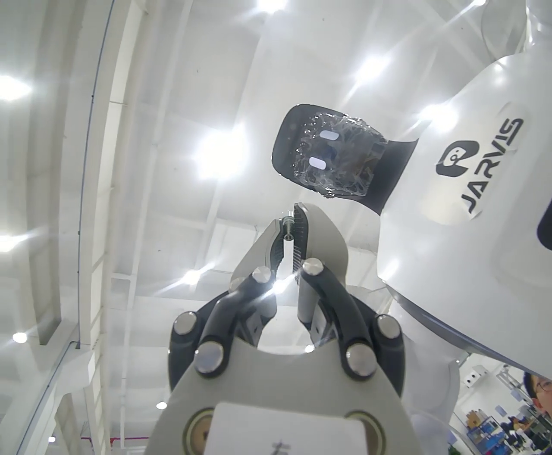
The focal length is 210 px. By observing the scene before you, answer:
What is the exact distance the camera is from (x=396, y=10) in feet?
10.092

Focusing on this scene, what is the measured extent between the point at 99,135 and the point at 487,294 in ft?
13.864

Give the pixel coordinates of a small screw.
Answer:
(286, 227)

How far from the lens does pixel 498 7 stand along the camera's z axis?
2.795 m

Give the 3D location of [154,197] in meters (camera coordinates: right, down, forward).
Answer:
(-2.896, -0.396, 4.371)

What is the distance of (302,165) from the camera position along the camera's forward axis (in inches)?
15.24

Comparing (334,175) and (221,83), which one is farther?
(221,83)

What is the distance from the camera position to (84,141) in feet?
9.596

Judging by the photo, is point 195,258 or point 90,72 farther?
point 195,258

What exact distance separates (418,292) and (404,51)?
466.0 cm

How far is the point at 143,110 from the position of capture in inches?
139.31

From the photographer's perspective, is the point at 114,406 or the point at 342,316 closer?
the point at 342,316

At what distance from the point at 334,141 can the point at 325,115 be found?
63 mm

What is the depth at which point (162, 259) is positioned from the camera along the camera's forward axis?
500.7cm

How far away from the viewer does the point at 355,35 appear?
10.596 ft

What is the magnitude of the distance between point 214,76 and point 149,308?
18.490 feet

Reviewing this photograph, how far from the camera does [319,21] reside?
308.7 cm

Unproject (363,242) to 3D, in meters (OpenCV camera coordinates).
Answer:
(1.899, 0.652, 5.074)
